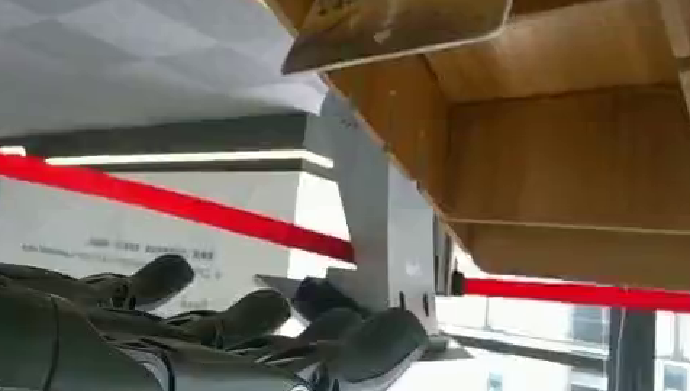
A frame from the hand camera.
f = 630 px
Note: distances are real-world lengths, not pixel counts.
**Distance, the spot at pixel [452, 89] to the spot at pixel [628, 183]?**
approximately 7.6 cm

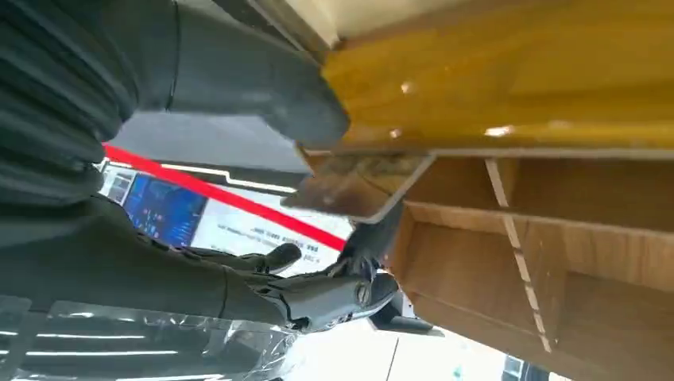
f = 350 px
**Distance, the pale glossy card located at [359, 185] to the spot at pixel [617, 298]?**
approximately 17.0 cm

